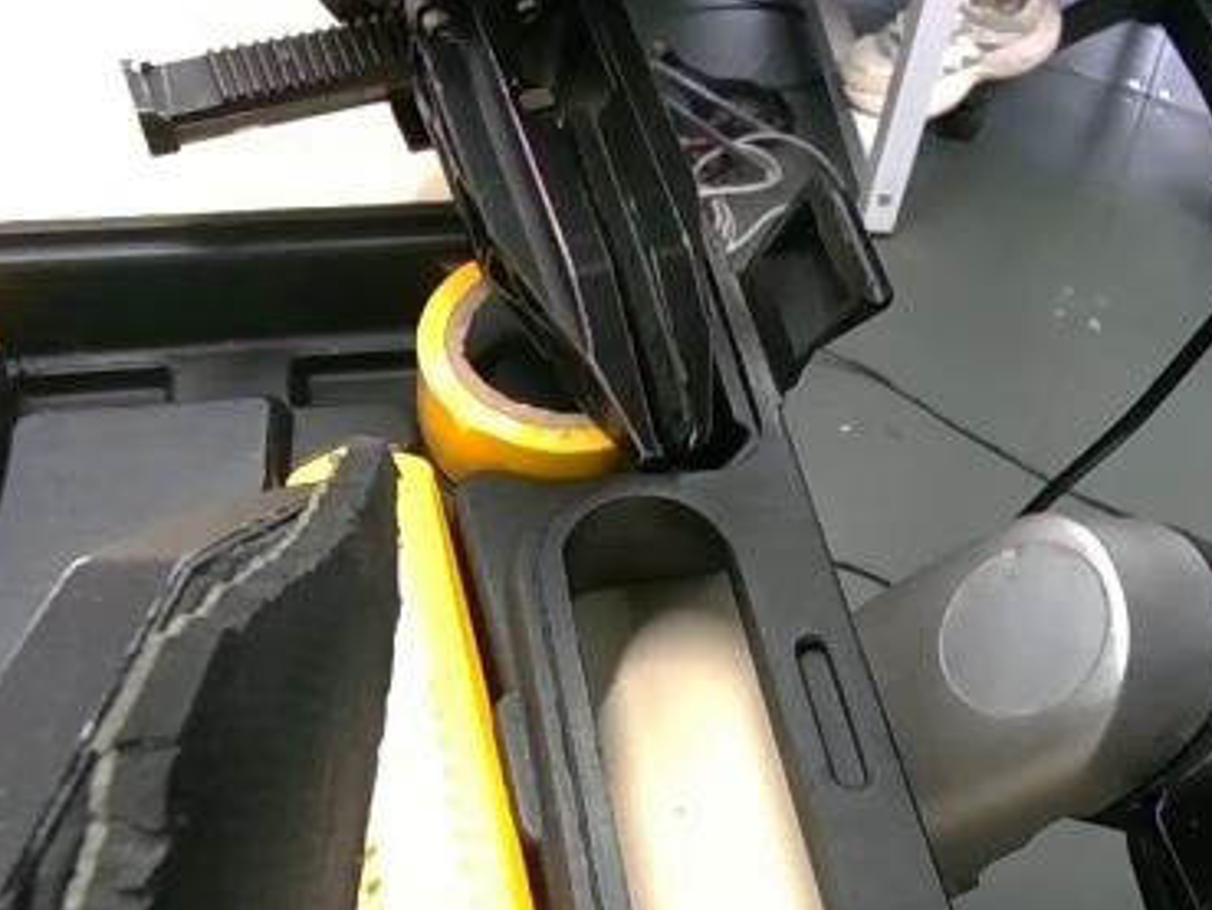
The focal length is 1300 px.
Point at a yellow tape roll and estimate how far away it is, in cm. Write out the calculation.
Position in the image: (477, 432)
Edges: (421, 320), (544, 477)
Size in pixels = √((544 − 421)² + (477 − 320)²) = 199 px
Actual size ≈ 3.6 cm
Depth = focal length × actual size ÷ size in pixels = 1300 × 3.6 ÷ 199 = 23.5 cm
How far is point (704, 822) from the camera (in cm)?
19.2
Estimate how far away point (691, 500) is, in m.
0.218
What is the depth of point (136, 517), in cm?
20.9
